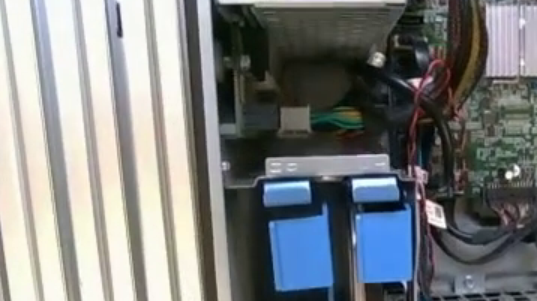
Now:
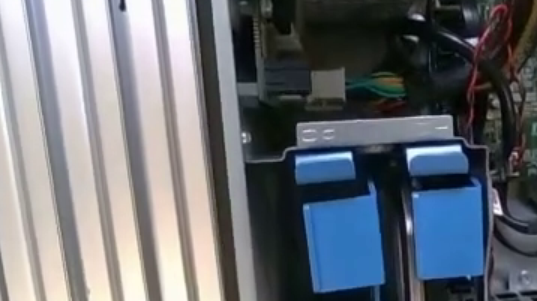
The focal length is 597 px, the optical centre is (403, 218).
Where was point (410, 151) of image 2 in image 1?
[355, 182]
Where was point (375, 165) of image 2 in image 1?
[329, 190]
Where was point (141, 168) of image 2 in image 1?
[132, 177]
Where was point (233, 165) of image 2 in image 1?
[214, 188]
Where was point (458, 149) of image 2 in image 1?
[393, 181]
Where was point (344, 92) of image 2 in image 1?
[309, 125]
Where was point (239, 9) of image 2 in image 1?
[223, 64]
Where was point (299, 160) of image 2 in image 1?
[267, 187]
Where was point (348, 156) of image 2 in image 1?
[306, 184]
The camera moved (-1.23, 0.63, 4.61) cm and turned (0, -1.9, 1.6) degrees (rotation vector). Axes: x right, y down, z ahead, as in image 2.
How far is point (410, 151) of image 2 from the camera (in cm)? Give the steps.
In image 1: (355, 182)
Lens distortion: small
Corrected for the turn = (355, 182) rotated by (0, 1.9, -1.6) degrees = (374, 183)
Parallax in x = 374 − 410 = -36 px
Pixels from centre = 374 − 403 = -29 px
Depth = (focal length × move right − pixels from centre × move ahead) / parallax = (597 × (-1.23) − (-29) × 4.61) / (-36) = (-734.31 − (-133.69)) / (-36) = -600.62 / (-36) = 16.7 cm
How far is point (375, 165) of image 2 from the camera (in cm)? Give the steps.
In image 1: (329, 190)
Lens distortion: small
Corrected for the turn = (329, 190) rotated by (0, 1.9, -1.6) degrees = (348, 192)
Parallax in x = 348 − 375 = -27 px
Pixels from centre = 348 − 403 = -55 px
Depth = (focal length × move right − pixels from centre × move ahead) / parallax = (597 × (-1.23) − (-55) × 4.61) / (-27) = (-734.31 − (-253.55)) / (-27) = -480.76 / (-27) = 17.8 cm
